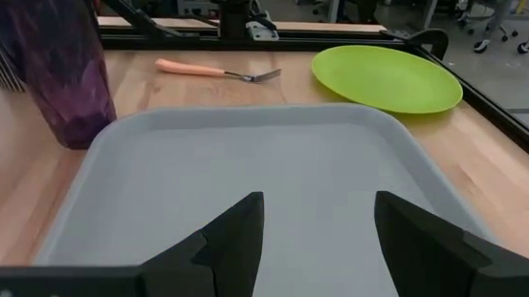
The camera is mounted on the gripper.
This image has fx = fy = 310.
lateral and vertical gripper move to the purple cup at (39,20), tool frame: 21.6 centimetres to the left, then 6.8 centimetres up
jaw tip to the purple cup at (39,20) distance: 28.8 centimetres
